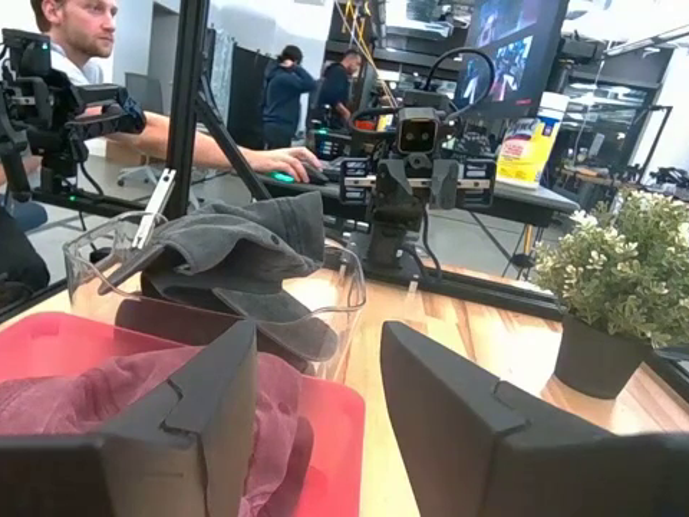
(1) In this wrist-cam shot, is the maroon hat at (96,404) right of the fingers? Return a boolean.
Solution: False
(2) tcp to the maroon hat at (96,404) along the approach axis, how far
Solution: Roughly 131 millimetres.
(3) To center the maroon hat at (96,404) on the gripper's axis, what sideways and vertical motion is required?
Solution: 118 millimetres left and 121 millimetres down.
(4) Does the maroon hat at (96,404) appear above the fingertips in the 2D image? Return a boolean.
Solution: False.
